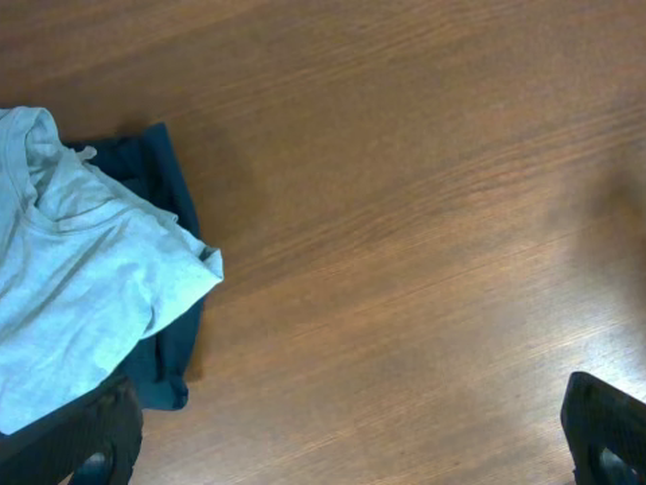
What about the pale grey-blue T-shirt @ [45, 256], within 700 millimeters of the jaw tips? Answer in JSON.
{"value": true}
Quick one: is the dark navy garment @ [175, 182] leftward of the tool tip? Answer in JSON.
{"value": true}
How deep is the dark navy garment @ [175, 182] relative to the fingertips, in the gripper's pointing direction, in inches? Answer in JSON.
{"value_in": 12.6}
